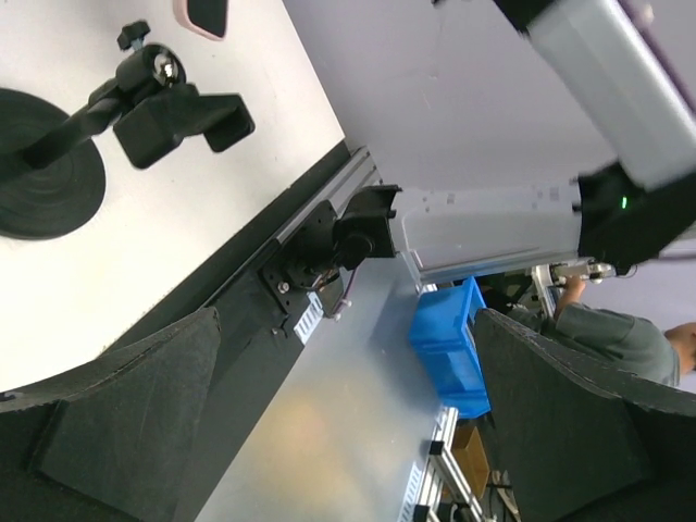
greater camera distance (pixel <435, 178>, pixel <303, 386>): pixel <435, 178>
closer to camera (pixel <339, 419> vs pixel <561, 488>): pixel <561, 488>
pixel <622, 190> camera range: 39 centimeters
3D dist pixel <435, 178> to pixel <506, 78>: 20 centimeters
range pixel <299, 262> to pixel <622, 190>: 36 centimeters
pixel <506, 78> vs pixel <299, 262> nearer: pixel <299, 262>
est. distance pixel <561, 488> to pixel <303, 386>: 47 centimeters
